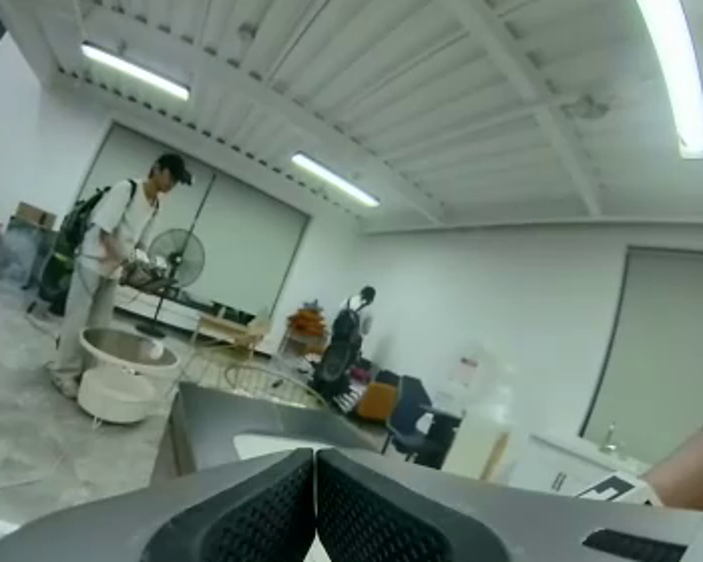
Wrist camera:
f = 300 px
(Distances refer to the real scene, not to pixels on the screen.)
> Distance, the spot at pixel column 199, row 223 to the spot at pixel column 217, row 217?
roughly 29 cm
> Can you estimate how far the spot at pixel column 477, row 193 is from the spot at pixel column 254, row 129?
~289 cm
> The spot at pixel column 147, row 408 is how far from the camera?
Around 148 cm.
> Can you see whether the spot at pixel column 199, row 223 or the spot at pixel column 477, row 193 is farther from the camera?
The farther one is the spot at pixel column 199, row 223.
